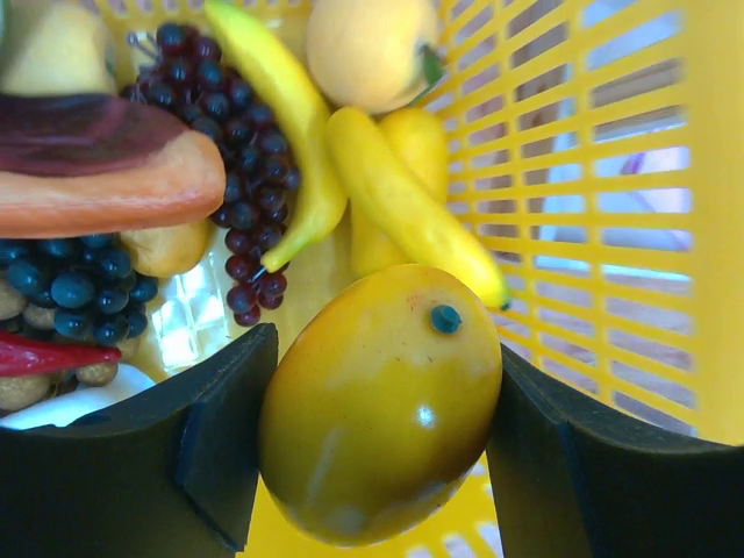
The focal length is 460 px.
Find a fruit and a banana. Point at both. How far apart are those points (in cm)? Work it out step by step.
Fruit: at (380, 400), depth ≈ 9.8 cm
Banana: at (380, 185), depth ≈ 24.9 cm
Gap in the image plane ≈ 7.9 cm
Depth gap = 24.9 - 9.8 = 15.1 cm
Total distance = sqrt(gap in the image plane^2 + depth gap^2) = sqrt(7.9^2 + 15.1^2) = 17.0 cm
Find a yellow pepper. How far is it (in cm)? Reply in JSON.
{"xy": [414, 133], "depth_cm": 28.1}
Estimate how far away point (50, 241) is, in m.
0.222
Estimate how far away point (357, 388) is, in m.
0.099
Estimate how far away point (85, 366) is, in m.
0.248
